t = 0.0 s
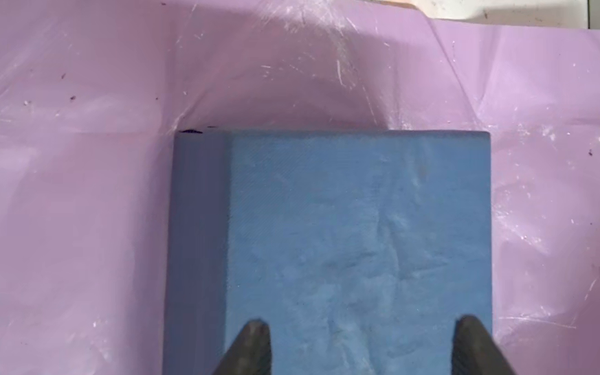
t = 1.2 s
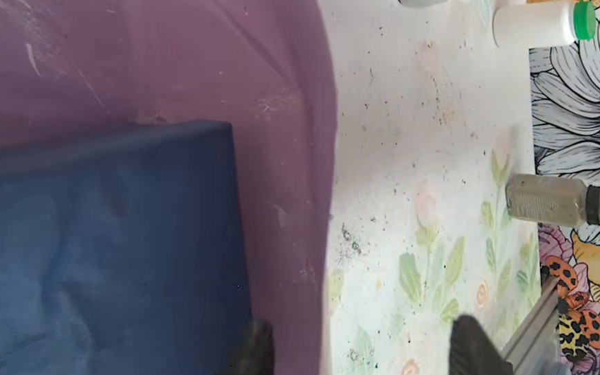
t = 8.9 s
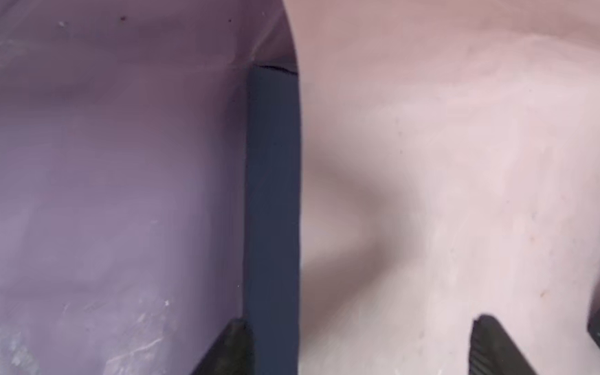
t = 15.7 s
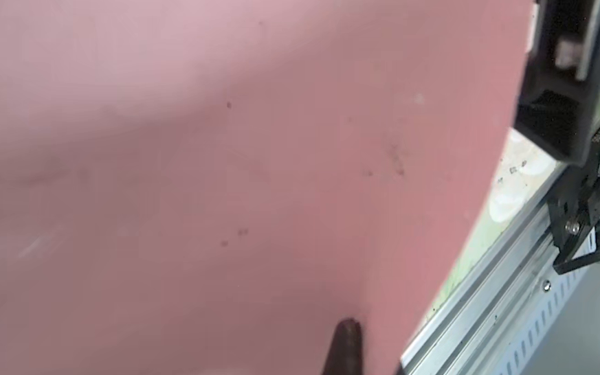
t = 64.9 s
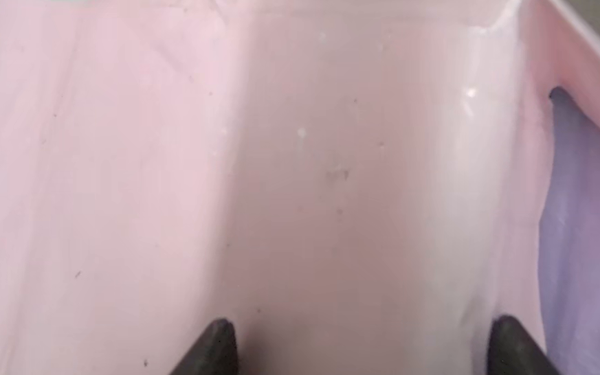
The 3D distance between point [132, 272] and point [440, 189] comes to 9 cm.
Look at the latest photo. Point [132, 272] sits 13 cm from the camera.
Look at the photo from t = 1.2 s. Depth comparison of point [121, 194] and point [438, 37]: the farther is point [438, 37].
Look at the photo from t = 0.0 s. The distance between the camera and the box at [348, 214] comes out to 18 cm.
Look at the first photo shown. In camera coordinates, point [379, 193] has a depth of 18 cm.
